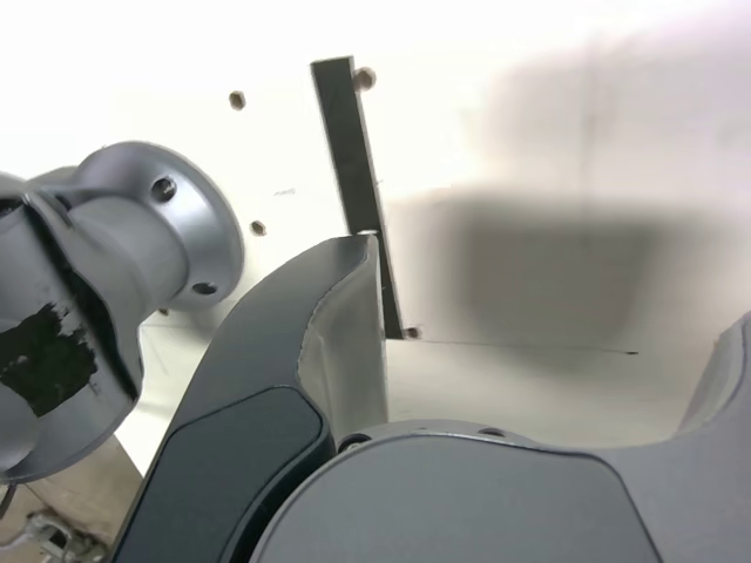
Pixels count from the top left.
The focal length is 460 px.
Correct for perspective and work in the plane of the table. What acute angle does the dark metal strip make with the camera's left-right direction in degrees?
79°.
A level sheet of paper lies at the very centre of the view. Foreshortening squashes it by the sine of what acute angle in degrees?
53°.
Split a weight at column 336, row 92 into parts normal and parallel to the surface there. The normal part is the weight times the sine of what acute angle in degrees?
90°.
